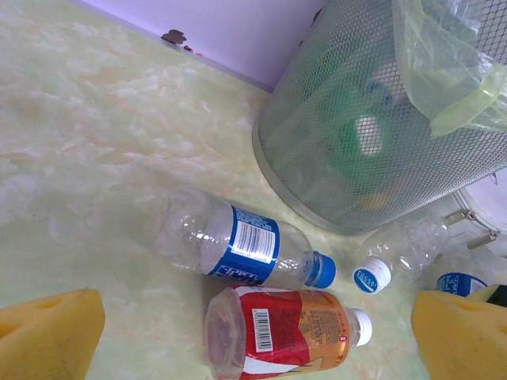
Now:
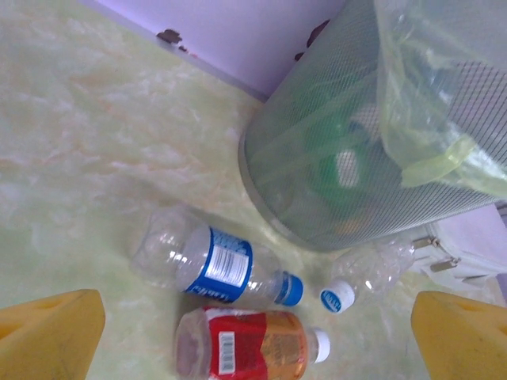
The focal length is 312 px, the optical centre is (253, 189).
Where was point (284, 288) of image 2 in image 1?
[316, 268]
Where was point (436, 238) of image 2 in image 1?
[470, 211]
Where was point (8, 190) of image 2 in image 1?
[24, 181]
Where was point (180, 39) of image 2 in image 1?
[184, 38]
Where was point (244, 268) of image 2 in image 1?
[271, 244]
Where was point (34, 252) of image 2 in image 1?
[53, 242]
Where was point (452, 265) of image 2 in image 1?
[491, 239]
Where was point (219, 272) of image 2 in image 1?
[245, 248]
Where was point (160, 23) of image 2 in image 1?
[163, 25]
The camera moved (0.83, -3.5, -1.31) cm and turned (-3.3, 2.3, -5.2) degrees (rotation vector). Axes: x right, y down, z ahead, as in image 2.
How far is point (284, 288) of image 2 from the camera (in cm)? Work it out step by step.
Same point in image 1: (316, 268)
Lens distortion: small
Corrected for the turn = (316, 268) rotated by (3.3, -2.3, 5.2) degrees = (296, 253)
Disparity in y = 253 - 288 = -35 px
Pixels from centre = 253 - 189 = 64 px
Depth = (focal length · move down - pixels from centre · move ahead) / disparity = (312 · (-3.5) - 64 · (-1.31)) / (-35) = (-1092 - (-83.84)) / (-35) = -1008.16 / (-35) = 28.8 cm
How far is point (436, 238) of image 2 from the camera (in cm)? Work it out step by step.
Same point in image 1: (470, 211)
Lens distortion: small
Corrected for the turn = (470, 211) rotated by (3.3, -2.3, 5.2) degrees = (449, 211)
Disparity in y = 211 - 238 = -27 px
Pixels from centre = 211 - 189 = 22 px
Depth = (focal length · move down - pixels from centre · move ahead) / disparity = (312 · (-3.5) - 22 · (-1.31)) / (-27) = (-1092 - (-28.82)) / (-27) = -1063.18 / (-27) = 39.4 cm
